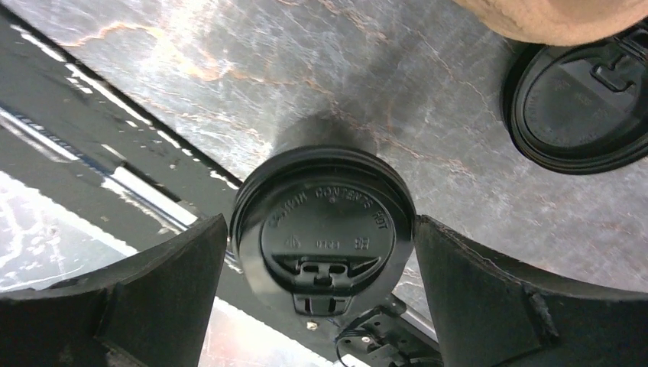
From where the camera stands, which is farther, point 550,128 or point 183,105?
point 183,105

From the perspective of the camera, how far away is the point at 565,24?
0.124 metres

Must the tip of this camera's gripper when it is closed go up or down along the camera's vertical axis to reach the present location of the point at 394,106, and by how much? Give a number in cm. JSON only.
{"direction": "up", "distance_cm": 6.9}

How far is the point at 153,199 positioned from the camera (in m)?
0.263

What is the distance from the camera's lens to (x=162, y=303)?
90 millimetres

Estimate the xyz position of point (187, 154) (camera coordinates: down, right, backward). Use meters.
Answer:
(-0.022, -0.100, -0.244)

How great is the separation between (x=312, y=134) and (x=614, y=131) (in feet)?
0.607

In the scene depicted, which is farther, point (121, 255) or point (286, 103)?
point (121, 255)

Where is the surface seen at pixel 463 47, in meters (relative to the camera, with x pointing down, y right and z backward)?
(-0.083, 0.086, -0.200)

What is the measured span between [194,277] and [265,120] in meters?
0.139

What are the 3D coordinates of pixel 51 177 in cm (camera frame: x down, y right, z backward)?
(-0.6, -20.9, -25.2)

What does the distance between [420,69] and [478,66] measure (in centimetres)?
3.6

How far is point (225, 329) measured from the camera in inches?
13.49

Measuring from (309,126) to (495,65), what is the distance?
125 mm

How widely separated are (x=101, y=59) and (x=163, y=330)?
19.6 centimetres

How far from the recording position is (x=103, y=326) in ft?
0.217

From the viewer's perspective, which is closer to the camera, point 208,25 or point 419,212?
point 208,25

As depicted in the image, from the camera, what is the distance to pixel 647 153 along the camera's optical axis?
187 millimetres

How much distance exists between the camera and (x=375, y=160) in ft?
0.485

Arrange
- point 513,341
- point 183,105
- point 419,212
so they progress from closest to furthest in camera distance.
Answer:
1. point 513,341
2. point 183,105
3. point 419,212

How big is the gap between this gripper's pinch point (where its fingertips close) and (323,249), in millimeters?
13

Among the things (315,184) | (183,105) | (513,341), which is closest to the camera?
(513,341)

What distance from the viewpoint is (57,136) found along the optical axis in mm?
237

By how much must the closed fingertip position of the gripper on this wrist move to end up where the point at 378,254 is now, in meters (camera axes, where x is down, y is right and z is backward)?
(0.015, 0.027, -0.002)

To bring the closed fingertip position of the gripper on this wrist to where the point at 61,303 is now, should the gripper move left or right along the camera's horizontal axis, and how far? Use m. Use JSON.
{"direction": "left", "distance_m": 0.043}

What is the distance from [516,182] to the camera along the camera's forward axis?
247 mm

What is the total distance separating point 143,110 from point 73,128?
5.5 centimetres
